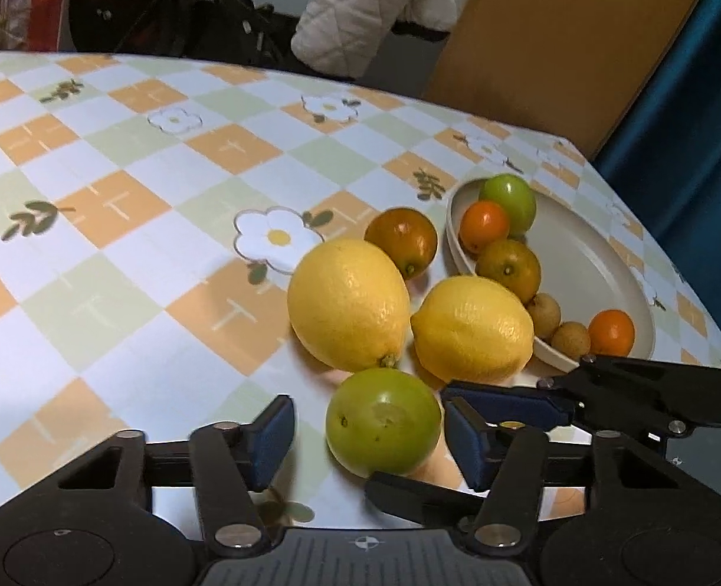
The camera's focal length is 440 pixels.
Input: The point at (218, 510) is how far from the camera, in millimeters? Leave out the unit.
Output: 65
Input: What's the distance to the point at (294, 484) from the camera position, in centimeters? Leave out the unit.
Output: 17.0
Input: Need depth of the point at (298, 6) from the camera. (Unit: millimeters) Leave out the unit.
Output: 1107
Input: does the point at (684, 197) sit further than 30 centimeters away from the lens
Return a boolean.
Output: true
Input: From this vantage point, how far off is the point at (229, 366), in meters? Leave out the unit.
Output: 0.195
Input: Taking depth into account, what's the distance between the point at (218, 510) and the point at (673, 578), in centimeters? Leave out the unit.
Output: 7.2
